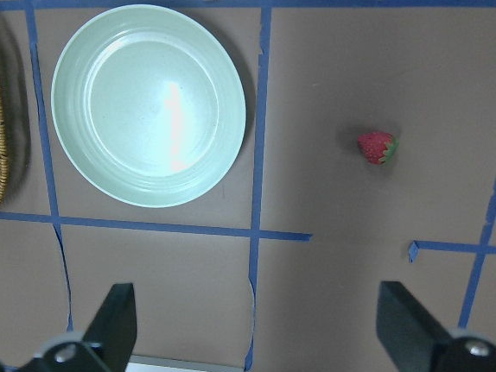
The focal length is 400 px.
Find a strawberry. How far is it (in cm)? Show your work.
Location: (378, 145)
Edges: (378, 131), (378, 164)
Apparent size = 164 - 131 = 33 px
Actual size ≈ 3.1 cm
Depth = focal length × actual size / apparent size = 400 × 3.1 / 33 = 37.6 cm
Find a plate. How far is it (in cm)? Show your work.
Location: (149, 112)
Edges: (148, 5), (148, 206)
Apparent size = 206 - 5 = 201 px
Actual size ≈ 19.7 cm
Depth = focal length × actual size / apparent size = 400 × 19.7 / 201 = 39.2 cm
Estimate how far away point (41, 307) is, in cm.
52.8
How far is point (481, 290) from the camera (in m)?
0.436
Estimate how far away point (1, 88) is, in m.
0.433
